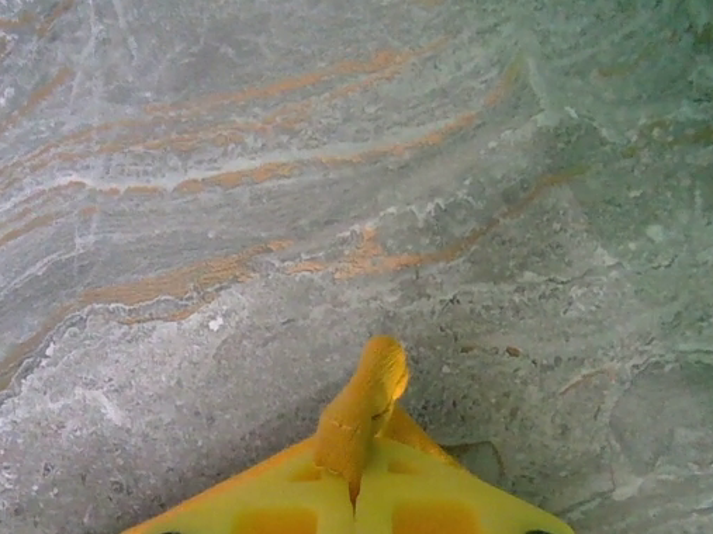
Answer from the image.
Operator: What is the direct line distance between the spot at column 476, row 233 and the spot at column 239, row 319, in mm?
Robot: 58 mm
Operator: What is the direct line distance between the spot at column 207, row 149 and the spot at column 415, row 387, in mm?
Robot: 72 mm
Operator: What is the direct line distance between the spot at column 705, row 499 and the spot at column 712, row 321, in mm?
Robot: 36 mm
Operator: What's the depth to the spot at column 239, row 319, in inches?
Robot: 5.1 in
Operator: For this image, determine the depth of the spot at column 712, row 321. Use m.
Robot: 0.107 m
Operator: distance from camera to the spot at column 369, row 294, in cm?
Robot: 12.2 cm
